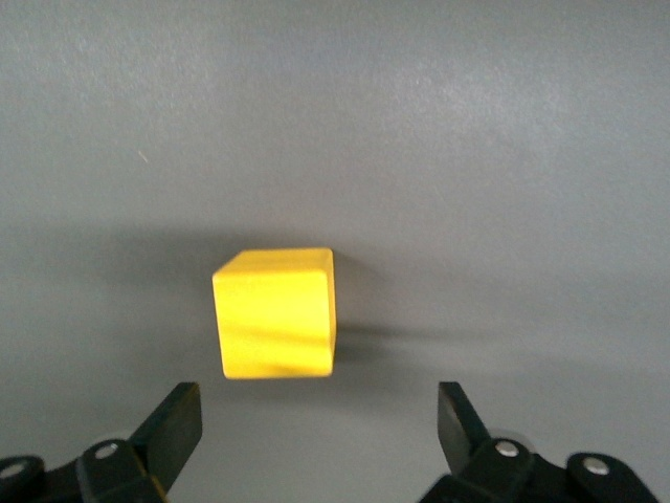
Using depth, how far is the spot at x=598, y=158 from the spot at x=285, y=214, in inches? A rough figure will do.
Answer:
6 in.
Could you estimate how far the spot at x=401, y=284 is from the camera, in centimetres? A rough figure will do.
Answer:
22 cm.
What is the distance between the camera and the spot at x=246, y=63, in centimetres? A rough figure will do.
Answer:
20 cm.
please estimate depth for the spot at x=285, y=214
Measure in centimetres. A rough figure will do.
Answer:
21 cm.
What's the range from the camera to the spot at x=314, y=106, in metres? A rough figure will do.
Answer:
0.20 m.
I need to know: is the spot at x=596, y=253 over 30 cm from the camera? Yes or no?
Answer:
No.
